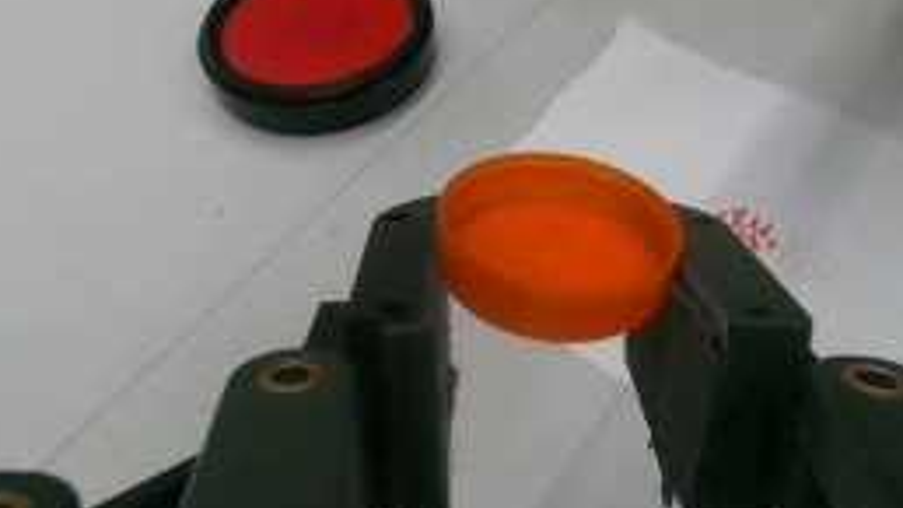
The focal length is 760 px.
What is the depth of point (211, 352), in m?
0.178
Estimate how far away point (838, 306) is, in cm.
17.7
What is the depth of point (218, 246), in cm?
19.4
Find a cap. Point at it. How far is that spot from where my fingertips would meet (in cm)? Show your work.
Where the fingertips would meet: pixel (523, 303), depth ≈ 10.8 cm
Cap: pixel (316, 29), depth ≈ 21.9 cm
Forward = object depth - fingertip depth = 21.9 - 10.8 = 11.1 cm
Right of the fingertips ≈ -5.5 cm
Down from the fingertips ≈ -8.4 cm
Straight-line distance = √(forward² + right² + down²) = √(11.1² + (-5.5)² + (-8.4)²) = 15.0 cm
